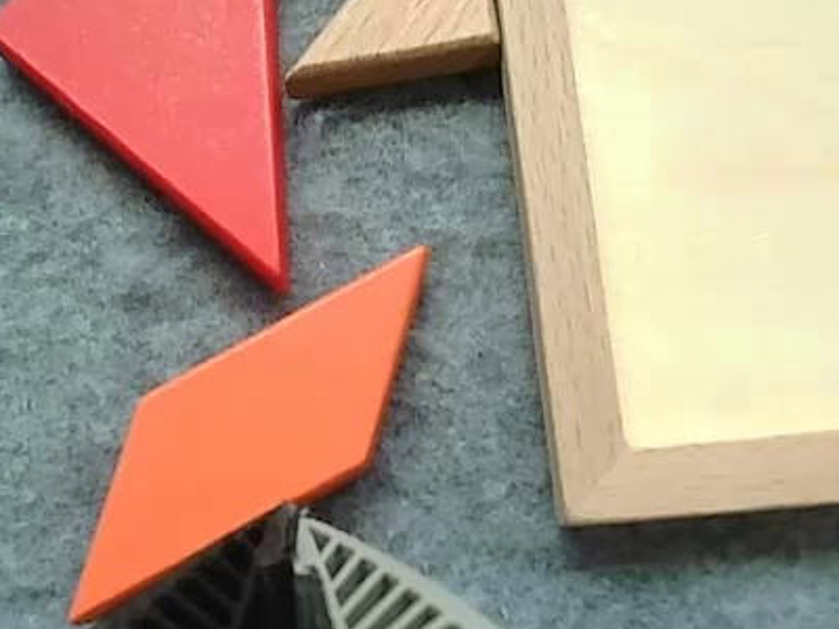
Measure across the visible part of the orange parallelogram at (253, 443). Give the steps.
True size ≈ 2.4 cm
Endpoints: (208, 361), (286, 502)
Size in the image = √((286 - 208)² + (502 - 361)²) = 161 px
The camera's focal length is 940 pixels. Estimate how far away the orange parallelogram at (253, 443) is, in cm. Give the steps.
Distance from the camera = focal length × true size / size in the image = 940 × 2.4 / 161 = 14.0 cm
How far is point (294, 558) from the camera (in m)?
0.120
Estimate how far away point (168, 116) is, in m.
0.150
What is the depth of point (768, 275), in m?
0.142
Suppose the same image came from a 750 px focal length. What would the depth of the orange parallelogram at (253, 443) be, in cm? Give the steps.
Distance from the camera = focal length × true size / size in the image = 750 × 2.4 / 161 = 11.2 cm
